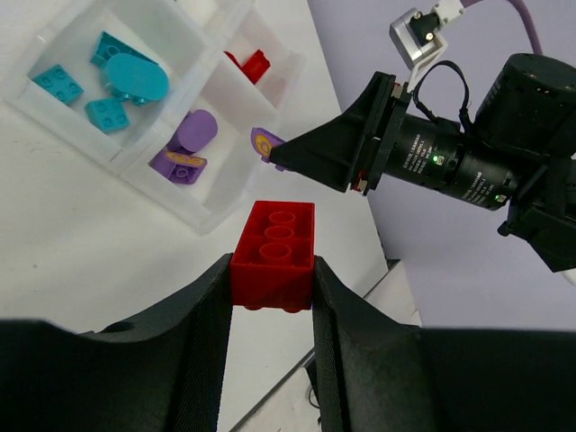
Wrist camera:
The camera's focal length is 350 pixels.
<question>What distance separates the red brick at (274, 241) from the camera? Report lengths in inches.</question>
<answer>6 in from the camera.</answer>
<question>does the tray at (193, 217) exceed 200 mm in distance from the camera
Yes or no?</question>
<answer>yes</answer>
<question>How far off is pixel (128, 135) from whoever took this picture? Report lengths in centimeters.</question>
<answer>That's 40 cm.</answer>
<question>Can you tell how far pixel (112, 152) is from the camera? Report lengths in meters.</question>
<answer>That's 0.35 m.</answer>
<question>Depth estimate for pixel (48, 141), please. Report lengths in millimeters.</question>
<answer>The camera is 344 mm from pixel (48, 141).</answer>
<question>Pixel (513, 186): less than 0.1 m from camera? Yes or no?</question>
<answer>no</answer>
